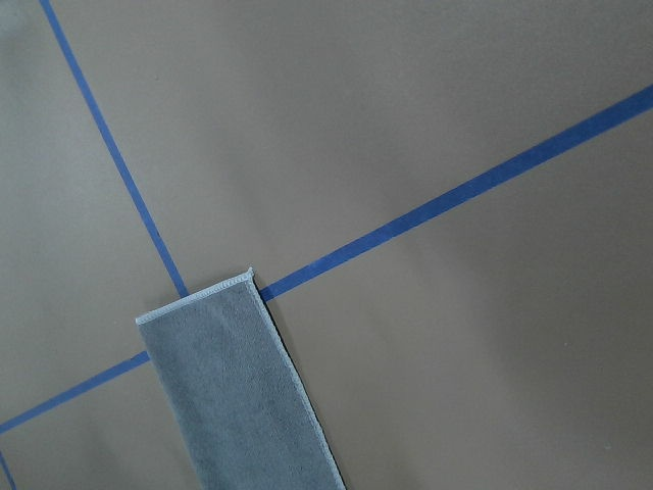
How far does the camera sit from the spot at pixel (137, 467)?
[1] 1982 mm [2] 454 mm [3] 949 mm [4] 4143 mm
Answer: [2] 454 mm
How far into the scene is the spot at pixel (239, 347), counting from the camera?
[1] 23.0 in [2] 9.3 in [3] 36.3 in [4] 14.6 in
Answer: [4] 14.6 in
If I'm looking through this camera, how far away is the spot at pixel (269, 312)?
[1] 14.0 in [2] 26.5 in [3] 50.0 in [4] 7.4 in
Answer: [1] 14.0 in
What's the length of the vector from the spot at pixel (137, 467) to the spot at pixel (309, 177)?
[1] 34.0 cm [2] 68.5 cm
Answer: [1] 34.0 cm
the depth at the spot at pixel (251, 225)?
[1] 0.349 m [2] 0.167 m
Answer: [1] 0.349 m
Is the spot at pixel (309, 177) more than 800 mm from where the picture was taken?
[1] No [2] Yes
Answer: [1] No
